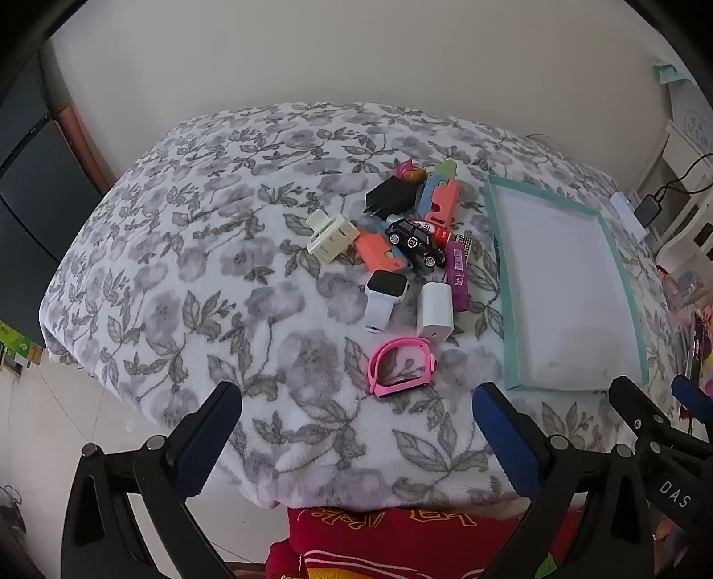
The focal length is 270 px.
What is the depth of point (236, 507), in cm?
19.7
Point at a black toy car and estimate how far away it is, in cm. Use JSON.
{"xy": [404, 234], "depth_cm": 27.4}
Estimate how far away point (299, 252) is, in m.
0.31
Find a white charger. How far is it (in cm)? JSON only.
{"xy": [434, 322], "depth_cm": 22.2}
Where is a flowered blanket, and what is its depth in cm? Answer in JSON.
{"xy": [189, 284], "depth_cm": 29.5}
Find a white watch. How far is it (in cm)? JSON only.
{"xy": [387, 288], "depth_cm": 23.0}
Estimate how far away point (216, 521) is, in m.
0.19
